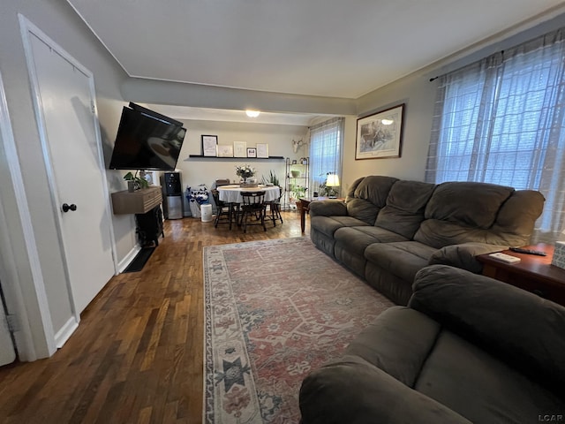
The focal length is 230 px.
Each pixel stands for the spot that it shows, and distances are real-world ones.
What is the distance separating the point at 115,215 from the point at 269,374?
8.17ft

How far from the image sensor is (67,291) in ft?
5.67

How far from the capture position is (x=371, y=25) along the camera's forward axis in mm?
1918

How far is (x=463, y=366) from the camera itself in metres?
0.86

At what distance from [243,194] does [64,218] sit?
2758 millimetres

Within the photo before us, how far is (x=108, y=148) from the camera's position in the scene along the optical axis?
8.54 feet

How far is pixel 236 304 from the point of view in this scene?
2074 millimetres

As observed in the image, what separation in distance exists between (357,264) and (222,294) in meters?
1.48

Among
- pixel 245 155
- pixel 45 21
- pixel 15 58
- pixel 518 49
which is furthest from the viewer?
pixel 245 155

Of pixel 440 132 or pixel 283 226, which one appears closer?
pixel 440 132

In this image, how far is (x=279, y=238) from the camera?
3.94 meters

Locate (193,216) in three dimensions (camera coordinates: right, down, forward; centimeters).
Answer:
(-226, 12, 572)

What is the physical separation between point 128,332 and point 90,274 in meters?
0.78

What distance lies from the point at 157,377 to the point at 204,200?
15.0 feet

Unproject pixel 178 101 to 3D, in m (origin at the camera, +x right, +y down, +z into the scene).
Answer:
(-1.51, -1.62, 3.29)

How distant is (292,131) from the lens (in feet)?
21.0

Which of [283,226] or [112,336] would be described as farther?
[283,226]

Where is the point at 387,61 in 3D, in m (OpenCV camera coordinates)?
(1.22, -1.75, 2.61)

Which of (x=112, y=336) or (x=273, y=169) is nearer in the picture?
(x=112, y=336)

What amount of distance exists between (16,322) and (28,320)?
0.20ft

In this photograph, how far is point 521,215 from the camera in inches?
72.5

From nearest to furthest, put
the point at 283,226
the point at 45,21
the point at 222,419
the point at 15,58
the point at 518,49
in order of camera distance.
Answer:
the point at 222,419, the point at 15,58, the point at 45,21, the point at 518,49, the point at 283,226

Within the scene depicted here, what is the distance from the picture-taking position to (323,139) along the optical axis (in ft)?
17.7
